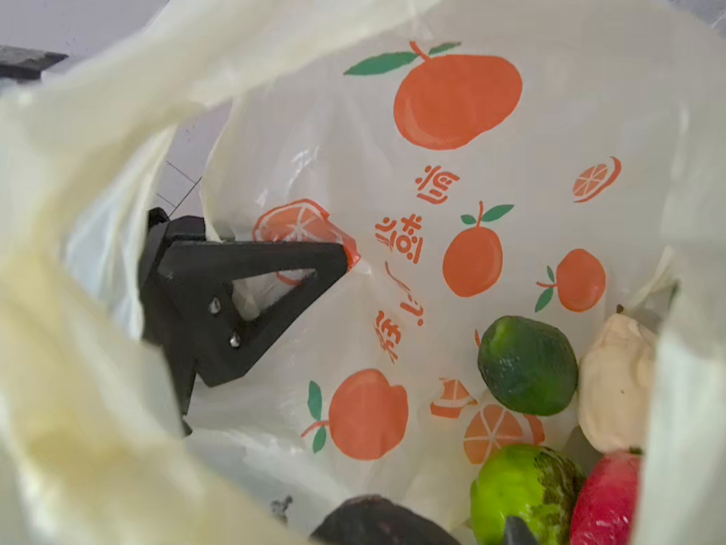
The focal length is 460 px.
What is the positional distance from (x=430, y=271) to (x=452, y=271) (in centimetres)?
1.4

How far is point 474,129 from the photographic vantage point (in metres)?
0.22

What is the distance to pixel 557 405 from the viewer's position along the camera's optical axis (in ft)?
0.88

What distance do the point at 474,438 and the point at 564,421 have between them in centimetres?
5.8

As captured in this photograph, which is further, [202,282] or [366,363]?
[366,363]

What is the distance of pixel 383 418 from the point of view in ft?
0.83

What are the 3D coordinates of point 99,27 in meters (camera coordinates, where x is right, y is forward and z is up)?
(-0.268, 0.508, 0.237)

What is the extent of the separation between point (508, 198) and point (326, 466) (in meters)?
0.16

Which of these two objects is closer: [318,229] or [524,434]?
[318,229]

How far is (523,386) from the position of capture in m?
0.26

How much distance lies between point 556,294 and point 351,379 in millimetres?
137

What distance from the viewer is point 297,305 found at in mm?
228

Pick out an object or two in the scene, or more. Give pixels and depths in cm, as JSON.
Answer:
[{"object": "dark brown fruit", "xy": [389, 534], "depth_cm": 8.4}]

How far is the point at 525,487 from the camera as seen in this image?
25.1 cm

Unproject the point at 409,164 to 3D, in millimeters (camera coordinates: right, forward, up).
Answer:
(24, 228, 50)

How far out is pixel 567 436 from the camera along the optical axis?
0.28 metres

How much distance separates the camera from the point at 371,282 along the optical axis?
0.25 m
